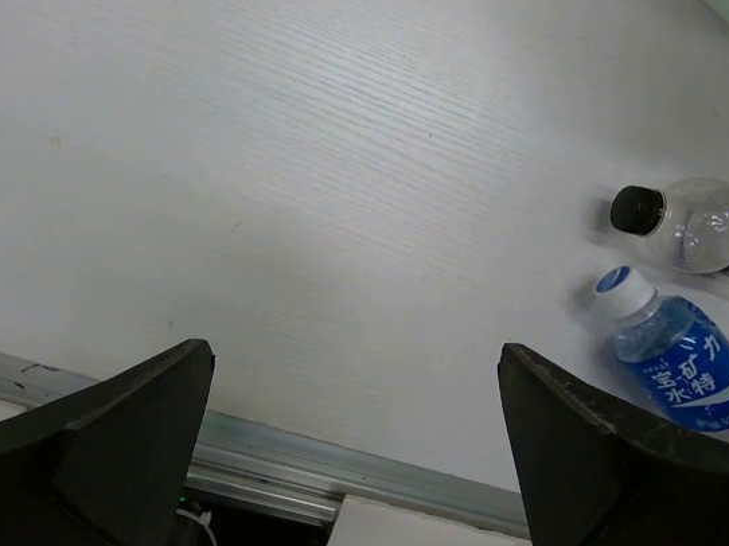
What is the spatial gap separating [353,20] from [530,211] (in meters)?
0.164

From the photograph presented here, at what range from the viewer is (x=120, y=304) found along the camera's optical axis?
0.317 metres

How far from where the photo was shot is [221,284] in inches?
12.78

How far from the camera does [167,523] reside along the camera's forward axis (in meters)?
0.119

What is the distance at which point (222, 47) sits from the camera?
1.020 feet

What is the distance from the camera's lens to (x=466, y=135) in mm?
339

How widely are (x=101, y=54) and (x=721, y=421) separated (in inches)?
17.00

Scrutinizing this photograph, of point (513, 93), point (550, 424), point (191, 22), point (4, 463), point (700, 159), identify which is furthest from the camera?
point (700, 159)

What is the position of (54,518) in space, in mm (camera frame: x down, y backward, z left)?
(36, -77, 46)

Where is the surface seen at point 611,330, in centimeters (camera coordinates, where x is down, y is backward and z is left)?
(4.1, -37.0, -17.6)

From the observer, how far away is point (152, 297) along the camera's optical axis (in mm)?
319

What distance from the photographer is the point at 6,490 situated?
67 millimetres

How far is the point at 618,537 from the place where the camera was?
0.076 meters

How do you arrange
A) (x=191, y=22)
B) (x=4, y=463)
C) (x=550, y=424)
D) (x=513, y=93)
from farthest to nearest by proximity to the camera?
1. (x=513, y=93)
2. (x=191, y=22)
3. (x=550, y=424)
4. (x=4, y=463)

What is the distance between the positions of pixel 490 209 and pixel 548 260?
0.055 metres

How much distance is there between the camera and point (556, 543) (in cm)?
10.1

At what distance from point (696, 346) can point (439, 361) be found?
0.518 feet

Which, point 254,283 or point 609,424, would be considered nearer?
point 609,424

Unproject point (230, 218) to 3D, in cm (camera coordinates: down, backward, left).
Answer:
(-3.3, -32.2, 8.1)

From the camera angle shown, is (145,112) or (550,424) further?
(145,112)

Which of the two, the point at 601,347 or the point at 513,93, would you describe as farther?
the point at 601,347

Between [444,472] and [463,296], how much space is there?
125mm

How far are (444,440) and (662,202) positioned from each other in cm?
20.8
